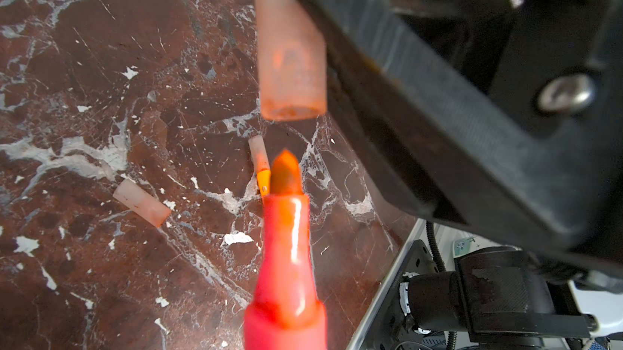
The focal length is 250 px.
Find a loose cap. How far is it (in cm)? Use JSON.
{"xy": [141, 203], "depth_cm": 17.7}
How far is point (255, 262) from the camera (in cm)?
22.8
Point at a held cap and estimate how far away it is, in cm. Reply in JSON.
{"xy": [291, 60], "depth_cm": 5.2}
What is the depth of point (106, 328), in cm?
15.4
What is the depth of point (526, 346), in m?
0.22
